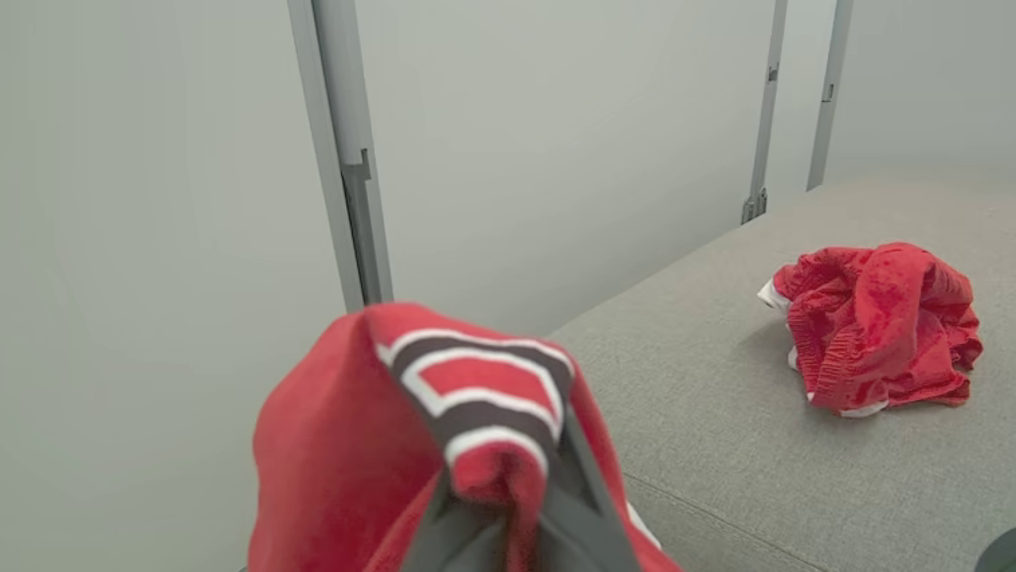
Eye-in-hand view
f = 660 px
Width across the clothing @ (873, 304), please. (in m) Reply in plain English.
I'd put it at 0.112 m.
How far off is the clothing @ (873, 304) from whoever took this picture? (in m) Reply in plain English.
I'd estimate 0.434 m.
